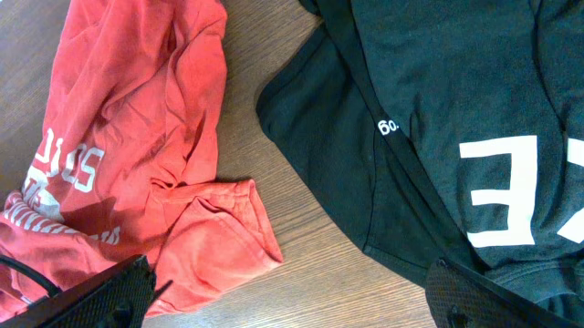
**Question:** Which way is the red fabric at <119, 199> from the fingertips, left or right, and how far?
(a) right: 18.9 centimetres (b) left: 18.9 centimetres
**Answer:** (b) left: 18.9 centimetres

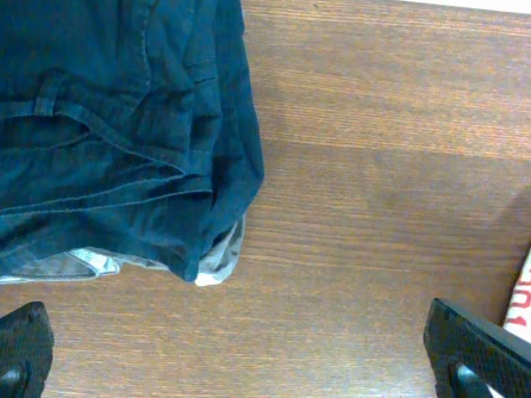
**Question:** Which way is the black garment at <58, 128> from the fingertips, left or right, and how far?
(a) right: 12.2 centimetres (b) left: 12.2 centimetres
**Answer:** (b) left: 12.2 centimetres

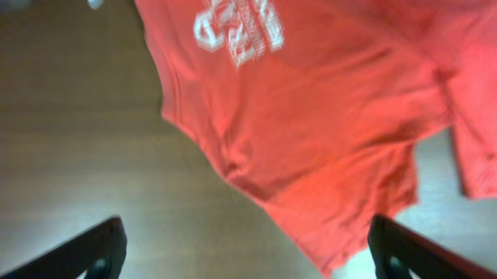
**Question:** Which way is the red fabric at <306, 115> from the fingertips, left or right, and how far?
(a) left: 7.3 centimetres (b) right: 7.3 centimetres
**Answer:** (b) right: 7.3 centimetres

